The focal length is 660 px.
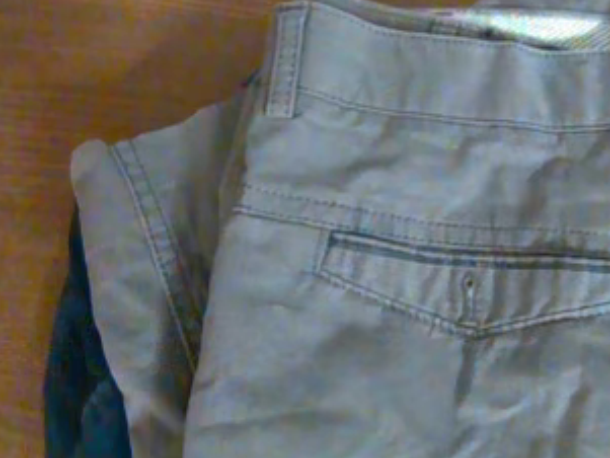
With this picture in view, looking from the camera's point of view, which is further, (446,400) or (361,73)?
(361,73)

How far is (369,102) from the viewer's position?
10.94 inches

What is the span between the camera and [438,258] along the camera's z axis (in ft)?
0.84

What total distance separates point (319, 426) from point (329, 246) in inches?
2.70

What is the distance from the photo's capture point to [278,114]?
0.897 ft

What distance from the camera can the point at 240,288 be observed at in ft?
0.85

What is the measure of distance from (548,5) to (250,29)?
0.15m

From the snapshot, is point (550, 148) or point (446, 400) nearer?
point (446, 400)

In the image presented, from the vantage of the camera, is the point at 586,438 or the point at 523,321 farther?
the point at 523,321

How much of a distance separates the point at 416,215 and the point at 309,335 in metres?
0.06

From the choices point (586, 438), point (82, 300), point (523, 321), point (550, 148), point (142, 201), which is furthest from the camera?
point (82, 300)

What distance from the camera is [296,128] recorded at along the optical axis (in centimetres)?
27.3

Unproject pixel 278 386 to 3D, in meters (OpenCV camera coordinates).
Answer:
(-0.009, 0.058, 0.248)

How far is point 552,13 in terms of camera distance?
0.29 meters

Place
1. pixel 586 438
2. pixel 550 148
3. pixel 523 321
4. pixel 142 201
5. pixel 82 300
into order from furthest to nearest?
pixel 82 300 > pixel 142 201 > pixel 550 148 > pixel 523 321 > pixel 586 438

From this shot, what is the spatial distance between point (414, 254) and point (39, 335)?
0.20 metres

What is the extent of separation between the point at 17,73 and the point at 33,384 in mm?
160

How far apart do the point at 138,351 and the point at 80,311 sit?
0.205ft

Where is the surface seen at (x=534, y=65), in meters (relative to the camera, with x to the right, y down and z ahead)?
(0.100, -0.072, 0.277)

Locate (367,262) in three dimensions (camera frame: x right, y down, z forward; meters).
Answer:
(0.025, 0.013, 0.259)

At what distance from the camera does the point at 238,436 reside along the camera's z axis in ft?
0.80

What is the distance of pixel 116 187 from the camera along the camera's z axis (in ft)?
0.99

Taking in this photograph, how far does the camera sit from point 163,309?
11.35 inches
